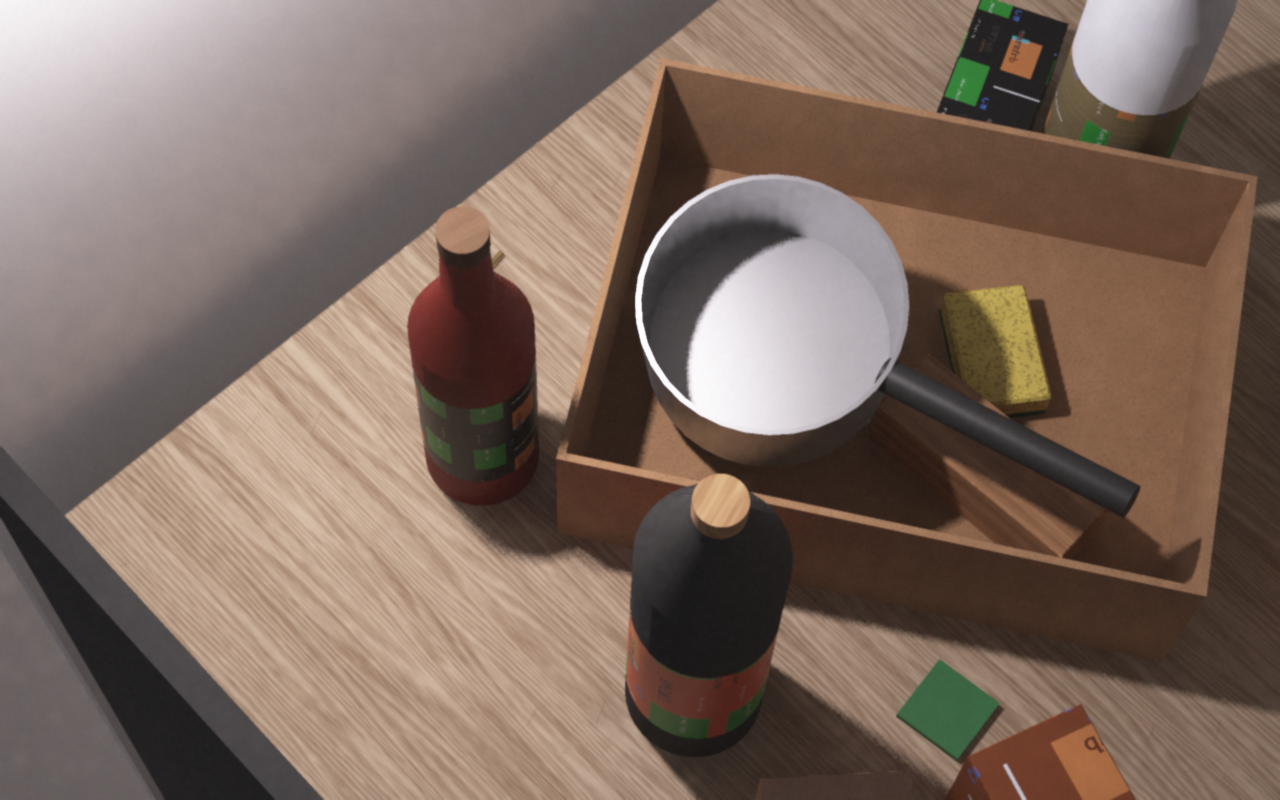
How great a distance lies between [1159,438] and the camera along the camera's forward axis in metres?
1.564

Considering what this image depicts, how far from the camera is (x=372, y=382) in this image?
1570mm

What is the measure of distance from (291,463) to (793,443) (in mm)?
341

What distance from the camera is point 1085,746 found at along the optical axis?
1.261 m

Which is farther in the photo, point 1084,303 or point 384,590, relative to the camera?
point 1084,303

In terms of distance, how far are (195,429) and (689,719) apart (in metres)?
0.402

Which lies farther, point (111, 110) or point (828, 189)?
point (828, 189)

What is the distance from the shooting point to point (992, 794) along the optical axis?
1.248 meters

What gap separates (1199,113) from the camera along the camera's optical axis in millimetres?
1679

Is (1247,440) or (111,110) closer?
(111,110)

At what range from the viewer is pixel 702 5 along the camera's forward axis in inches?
72.07

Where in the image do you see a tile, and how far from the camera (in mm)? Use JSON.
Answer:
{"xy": [947, 710], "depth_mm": 1474}

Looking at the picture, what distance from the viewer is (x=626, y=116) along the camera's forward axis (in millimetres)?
1666

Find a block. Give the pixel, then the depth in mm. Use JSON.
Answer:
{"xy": [984, 477], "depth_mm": 1491}

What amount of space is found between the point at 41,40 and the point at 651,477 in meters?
0.441

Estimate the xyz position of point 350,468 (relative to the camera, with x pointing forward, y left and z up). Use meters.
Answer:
(1.543, 0.192, -0.046)

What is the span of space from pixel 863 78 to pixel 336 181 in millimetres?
391

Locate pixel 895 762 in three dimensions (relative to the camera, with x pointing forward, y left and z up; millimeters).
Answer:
(1465, -161, -229)

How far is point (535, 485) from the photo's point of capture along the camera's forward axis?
1541 millimetres
